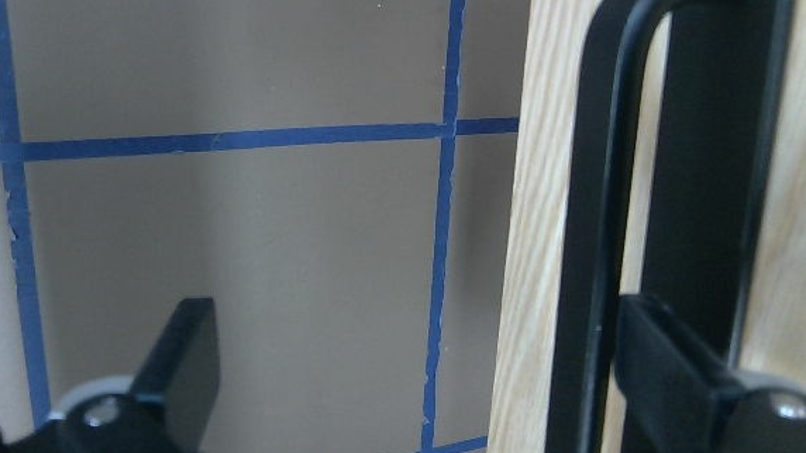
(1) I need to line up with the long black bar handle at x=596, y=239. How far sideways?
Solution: Looks like 0.036 m to the right.
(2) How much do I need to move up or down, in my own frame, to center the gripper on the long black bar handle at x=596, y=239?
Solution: I'd say 0.026 m up.
